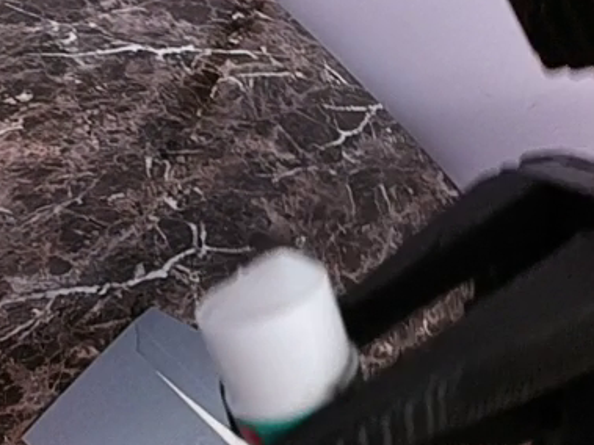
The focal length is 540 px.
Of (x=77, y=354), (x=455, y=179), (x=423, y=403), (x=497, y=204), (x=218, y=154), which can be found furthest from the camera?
(x=455, y=179)

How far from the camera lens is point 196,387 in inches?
13.21

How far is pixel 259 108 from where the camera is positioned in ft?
1.880

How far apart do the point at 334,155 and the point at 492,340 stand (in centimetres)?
52.6

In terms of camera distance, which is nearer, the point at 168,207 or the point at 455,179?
the point at 168,207

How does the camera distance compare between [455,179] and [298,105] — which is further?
[455,179]

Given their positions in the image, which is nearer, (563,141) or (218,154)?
(218,154)

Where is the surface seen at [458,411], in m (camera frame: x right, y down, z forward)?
(0.023, 0.026, 0.070)

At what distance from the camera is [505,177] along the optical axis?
0.117 m

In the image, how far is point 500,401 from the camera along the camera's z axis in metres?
0.069

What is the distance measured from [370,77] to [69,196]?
53.3cm

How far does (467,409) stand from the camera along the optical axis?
2.76 inches

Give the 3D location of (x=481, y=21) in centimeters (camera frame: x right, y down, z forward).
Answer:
(24.3, -27.8, 66.7)

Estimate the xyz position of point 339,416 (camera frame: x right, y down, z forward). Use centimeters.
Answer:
(0.6, 2.8, 7.4)

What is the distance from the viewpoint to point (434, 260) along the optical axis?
0.353 feet

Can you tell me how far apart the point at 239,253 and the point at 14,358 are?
0.199 metres

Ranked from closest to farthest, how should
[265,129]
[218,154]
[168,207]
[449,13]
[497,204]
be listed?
[497,204] < [168,207] < [218,154] < [265,129] < [449,13]

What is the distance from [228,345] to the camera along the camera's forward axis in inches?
3.11

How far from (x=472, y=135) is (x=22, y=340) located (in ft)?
2.035

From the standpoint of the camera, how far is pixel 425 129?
75.9cm

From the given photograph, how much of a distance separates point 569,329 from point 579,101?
66.3cm

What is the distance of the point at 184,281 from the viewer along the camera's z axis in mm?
391

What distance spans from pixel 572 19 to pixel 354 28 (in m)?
0.744
